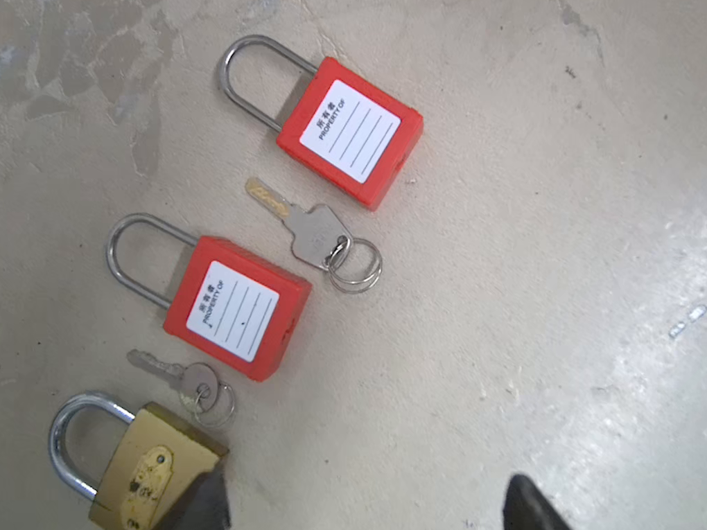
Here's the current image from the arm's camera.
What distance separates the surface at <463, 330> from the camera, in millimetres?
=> 188 mm
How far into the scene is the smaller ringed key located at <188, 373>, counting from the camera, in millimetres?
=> 204 mm
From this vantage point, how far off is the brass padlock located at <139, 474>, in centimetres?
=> 18.9 cm
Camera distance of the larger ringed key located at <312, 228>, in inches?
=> 7.7 in
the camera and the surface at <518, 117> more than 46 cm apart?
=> nope
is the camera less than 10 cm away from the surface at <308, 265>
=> nope
